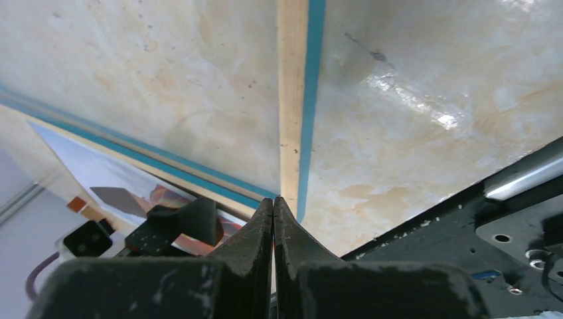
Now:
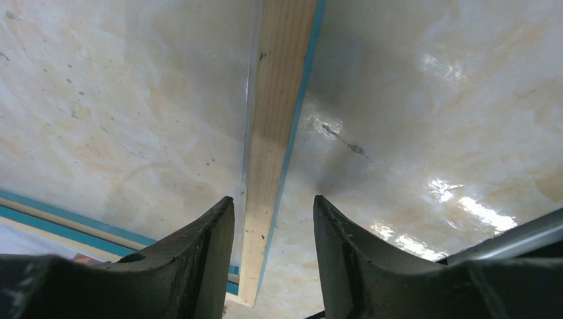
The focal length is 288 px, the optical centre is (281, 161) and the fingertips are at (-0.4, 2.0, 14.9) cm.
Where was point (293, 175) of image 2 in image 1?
[322, 91]
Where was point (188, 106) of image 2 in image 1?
[230, 27]
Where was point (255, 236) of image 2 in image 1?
[289, 150]
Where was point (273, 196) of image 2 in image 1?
[300, 106]
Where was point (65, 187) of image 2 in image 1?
[145, 121]
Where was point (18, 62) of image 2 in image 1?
[106, 4]
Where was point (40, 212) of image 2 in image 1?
[130, 144]
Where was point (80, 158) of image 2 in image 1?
[152, 91]
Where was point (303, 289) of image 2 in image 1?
[342, 220]
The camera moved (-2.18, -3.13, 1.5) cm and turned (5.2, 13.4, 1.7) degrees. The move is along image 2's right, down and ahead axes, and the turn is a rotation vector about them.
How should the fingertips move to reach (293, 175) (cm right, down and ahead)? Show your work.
In image 1: (322, 91)
Lens distortion: small
Without the rotation = (322, 91) rotated by (-5.2, -13.4, -1.7) degrees = (252, 118)
Disparity in y = 118 - 175 = -57 px
Pixels from centre = 118 - 161 = -43 px
Depth = (focal length * move down - pixels from centre * move ahead) / disparity = (288 * (-3.13) - (-43) * 1.5) / (-57) = (-901.44 - (-64.5)) / (-57) = -836.94 / (-57) = 14.7 cm
Right of the camera = (x - centre x) * depth / focal length = (293 - 281) * 14.7 / 288 = 0.6 cm
Down from the camera = (y - centre y) * depth / focal length = (175 - 161) * 14.7 / 288 = 0.7 cm
From the fingertips = (right, down, depth) - fingertips = (0.6, 0.7, 14.7) - (-0.4, 2.0, 14.9) = (1.0, -1.3, -0.2) cm
Is that point where the fingertips would close? maybe
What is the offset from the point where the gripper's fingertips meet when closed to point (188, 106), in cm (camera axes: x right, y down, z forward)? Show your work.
In image 1: (230, 27)
Lens distortion: small
Without the rotation = (230, 27) rotated by (-5.2, -13.4, -1.7) degrees = (156, 52)
Disparity in y = 52 - 106 = -54 px
Pixels from centre = 52 - 161 = -109 px
Depth = (focal length * move down - pixels from centre * move ahead) / disparity = (288 * (-3.13) - (-109) * 1.5) / (-54) = (-901.44 - (-163.5)) / (-54) = -737.94 / (-54) = 13.7 cm
Right of the camera = (x - centre x) * depth / focal length = (188 - 281) * 13.7 / 288 = -4.4 cm
Down from the camera = (y - centre y) * depth / focal length = (106 - 161) * 13.7 / 288 = -2.6 cm
From the fingertips = (right, down, depth) - fingertips = (-4.4, -2.6, 13.7) - (-0.4, 2.0, 14.9) = (-4.0, -4.6, -1.2) cm
Is that point where the fingertips would close? no
